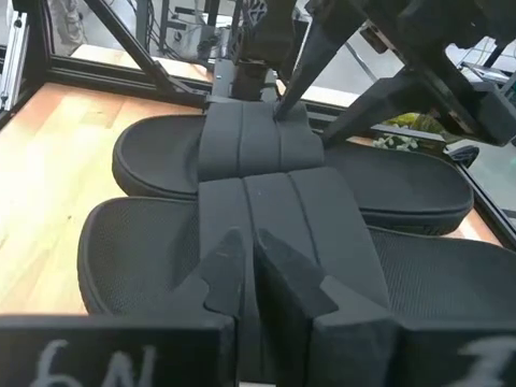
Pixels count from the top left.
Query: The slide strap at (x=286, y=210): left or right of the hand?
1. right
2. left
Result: 1
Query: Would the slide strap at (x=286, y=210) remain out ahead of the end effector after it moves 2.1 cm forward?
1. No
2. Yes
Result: 2
